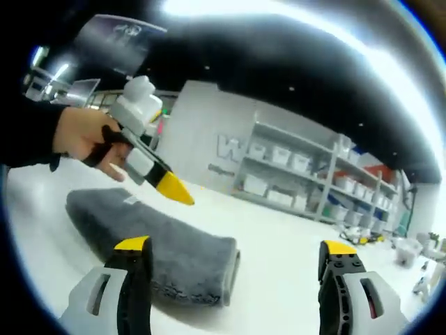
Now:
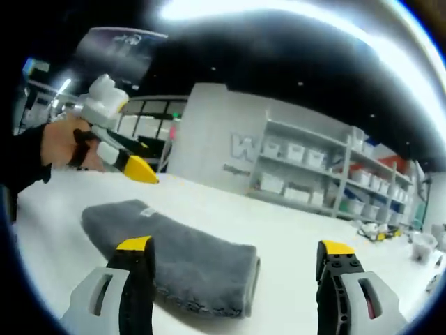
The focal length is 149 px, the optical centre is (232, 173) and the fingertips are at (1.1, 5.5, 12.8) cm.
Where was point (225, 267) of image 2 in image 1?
[205, 256]
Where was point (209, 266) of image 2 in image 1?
[189, 254]
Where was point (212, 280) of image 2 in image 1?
[191, 268]
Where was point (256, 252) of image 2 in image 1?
[236, 244]
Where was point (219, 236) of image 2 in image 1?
[201, 228]
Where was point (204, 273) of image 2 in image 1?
[183, 260]
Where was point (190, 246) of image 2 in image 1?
[171, 235]
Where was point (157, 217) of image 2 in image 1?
[139, 205]
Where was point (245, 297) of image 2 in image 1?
[224, 284]
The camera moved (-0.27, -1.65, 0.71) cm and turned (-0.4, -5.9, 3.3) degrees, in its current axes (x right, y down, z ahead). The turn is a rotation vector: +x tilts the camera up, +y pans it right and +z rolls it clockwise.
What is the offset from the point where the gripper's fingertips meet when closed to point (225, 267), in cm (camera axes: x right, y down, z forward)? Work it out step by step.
In image 1: (205, 256)
Lens distortion: too large to triangulate
Depth by eye ~ 18.9 cm
Right of the camera ~ -1.1 cm
Down from the camera ~ 14.0 cm
From the fingertips = (right, down, depth) - fingertips = (-1.1, 14.0, 18.9) - (1.1, 5.5, 12.8) = (-2.2, 8.5, 6.1) cm
Would closing now pinch that exact spot? no
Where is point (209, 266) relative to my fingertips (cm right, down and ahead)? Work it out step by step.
In image 1: (189, 254)
Lens distortion: too large to triangulate
Depth by eye ~ 18.6 cm
Right of the camera ~ -3.5 cm
Down from the camera ~ 13.7 cm
From the fingertips = (right, down, depth) - fingertips = (-3.5, 13.7, 18.6) - (1.1, 5.5, 12.8) = (-4.6, 8.2, 5.8) cm
Would closing now pinch that exact spot? no
